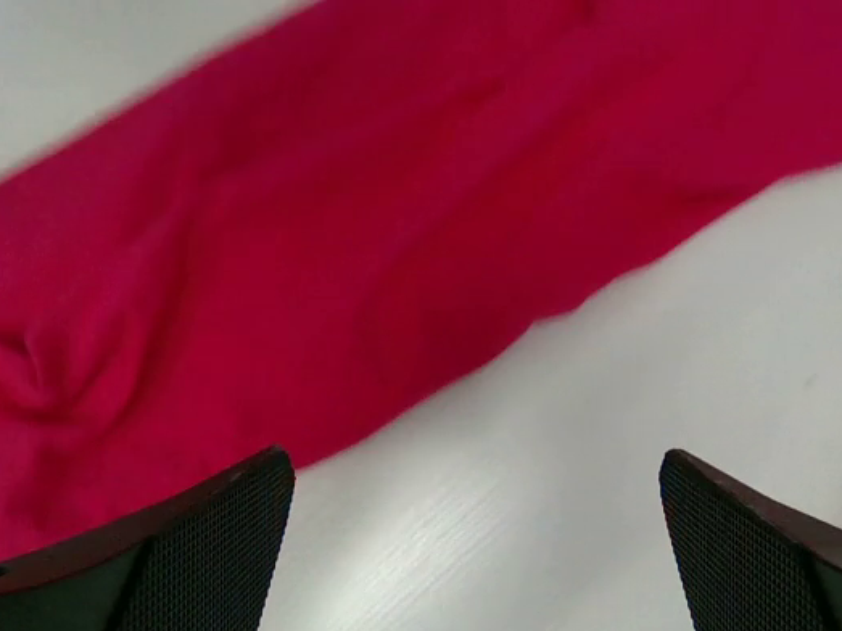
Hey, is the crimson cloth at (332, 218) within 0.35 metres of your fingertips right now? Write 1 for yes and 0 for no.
1
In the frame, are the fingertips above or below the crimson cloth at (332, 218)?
below
